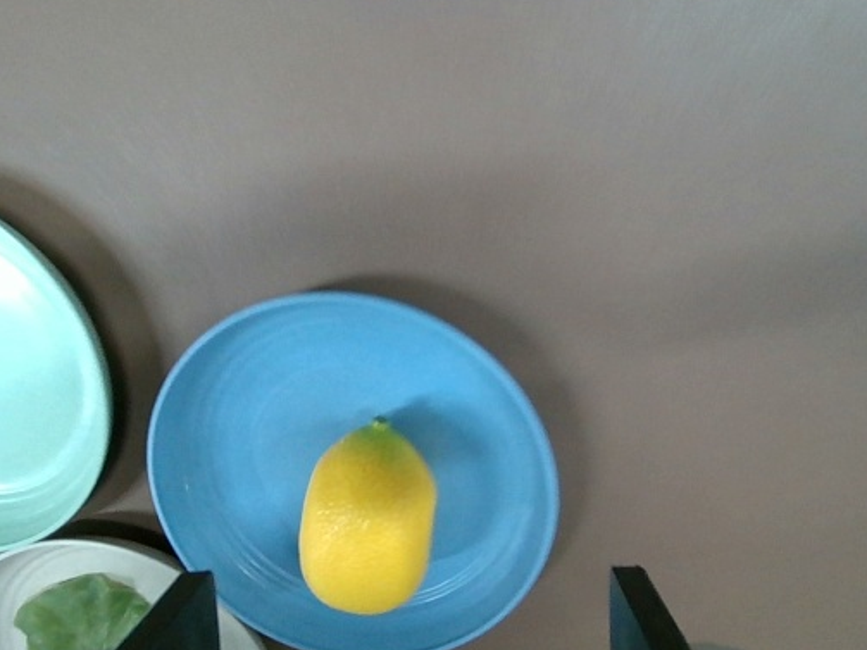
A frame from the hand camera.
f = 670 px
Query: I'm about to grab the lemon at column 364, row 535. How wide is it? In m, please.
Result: Roughly 0.057 m
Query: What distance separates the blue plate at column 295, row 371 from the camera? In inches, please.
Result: Roughly 12.8 in
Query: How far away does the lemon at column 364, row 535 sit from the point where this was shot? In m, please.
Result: Roughly 0.282 m
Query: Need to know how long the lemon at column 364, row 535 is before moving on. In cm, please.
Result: Roughly 8.7 cm
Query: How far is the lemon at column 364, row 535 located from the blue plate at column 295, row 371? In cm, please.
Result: Roughly 8.9 cm
